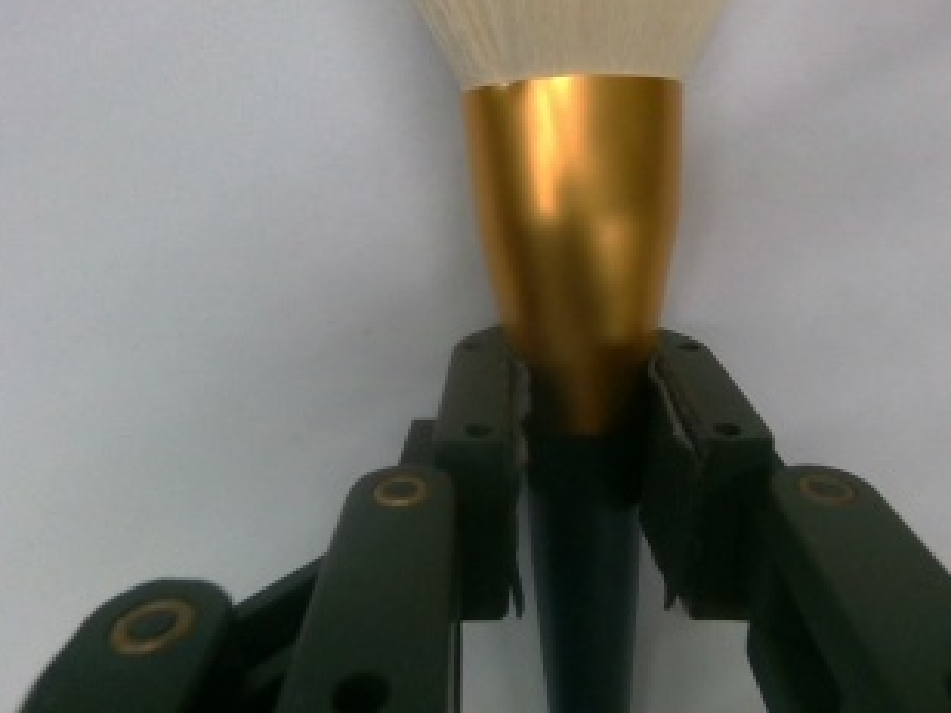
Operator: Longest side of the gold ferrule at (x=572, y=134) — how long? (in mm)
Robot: 39 mm
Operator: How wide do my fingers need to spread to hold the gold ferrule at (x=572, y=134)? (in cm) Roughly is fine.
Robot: 2 cm
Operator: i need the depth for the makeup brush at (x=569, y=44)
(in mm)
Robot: 69 mm
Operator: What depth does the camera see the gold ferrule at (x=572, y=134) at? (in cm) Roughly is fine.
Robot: 7 cm
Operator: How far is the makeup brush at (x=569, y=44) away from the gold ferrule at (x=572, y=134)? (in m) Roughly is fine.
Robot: 0.01 m
